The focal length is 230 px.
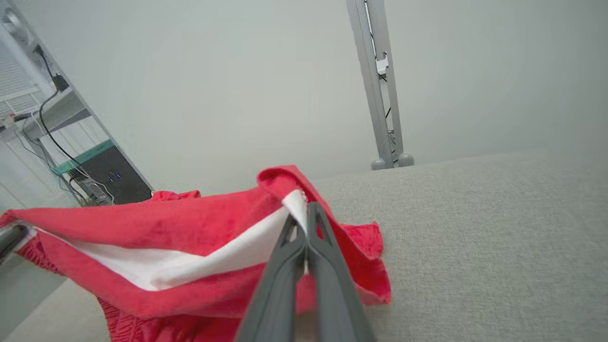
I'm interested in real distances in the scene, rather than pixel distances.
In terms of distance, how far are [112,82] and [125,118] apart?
0.12 meters

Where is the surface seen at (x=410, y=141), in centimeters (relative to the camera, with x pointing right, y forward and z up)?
(28.7, 62.8, 12.9)

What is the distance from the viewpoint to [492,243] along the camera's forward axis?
0.685ft

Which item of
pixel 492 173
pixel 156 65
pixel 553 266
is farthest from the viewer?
pixel 156 65

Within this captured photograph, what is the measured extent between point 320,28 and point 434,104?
322 mm

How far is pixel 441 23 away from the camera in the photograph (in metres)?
0.47

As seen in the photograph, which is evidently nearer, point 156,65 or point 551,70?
point 551,70

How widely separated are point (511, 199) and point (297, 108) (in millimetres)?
527

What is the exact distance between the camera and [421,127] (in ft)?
1.96

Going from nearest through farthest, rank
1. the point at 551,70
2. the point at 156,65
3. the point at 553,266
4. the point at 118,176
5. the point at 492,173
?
the point at 553,266 → the point at 492,173 → the point at 551,70 → the point at 156,65 → the point at 118,176

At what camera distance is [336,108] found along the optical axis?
62.1cm

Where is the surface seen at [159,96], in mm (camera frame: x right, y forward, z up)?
(-462, 747, 299)

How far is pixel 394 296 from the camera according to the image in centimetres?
19.7

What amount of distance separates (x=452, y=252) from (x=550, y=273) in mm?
69

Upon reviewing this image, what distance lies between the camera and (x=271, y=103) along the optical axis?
66.1 centimetres

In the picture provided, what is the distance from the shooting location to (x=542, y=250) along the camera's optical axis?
189mm

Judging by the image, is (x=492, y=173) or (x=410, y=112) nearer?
(x=492, y=173)

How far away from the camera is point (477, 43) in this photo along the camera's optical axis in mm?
466

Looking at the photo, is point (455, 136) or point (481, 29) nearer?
point (481, 29)

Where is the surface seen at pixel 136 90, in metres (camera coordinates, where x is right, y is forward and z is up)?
(-0.548, 0.756, 0.323)

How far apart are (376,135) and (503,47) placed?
0.31 metres

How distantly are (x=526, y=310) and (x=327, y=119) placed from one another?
569mm

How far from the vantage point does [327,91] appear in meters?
0.60
